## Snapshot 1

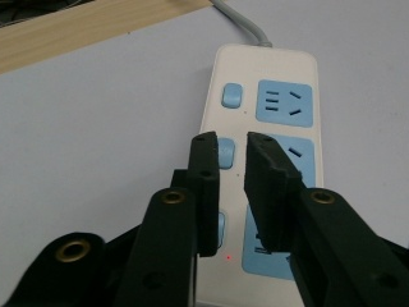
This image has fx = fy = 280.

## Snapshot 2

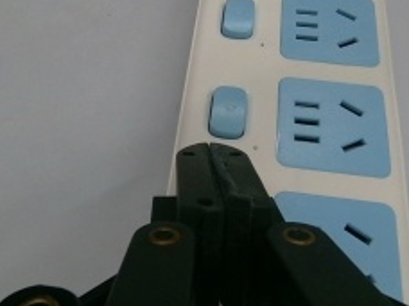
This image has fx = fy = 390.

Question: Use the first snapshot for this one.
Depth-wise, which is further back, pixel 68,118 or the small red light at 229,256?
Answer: Pixel 68,118.

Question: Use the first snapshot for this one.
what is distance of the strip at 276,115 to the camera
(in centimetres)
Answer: 16.6 centimetres.

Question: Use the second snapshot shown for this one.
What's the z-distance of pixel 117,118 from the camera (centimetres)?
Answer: 16.0 centimetres.

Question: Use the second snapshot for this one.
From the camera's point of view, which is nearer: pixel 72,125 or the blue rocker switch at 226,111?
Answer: The blue rocker switch at 226,111.

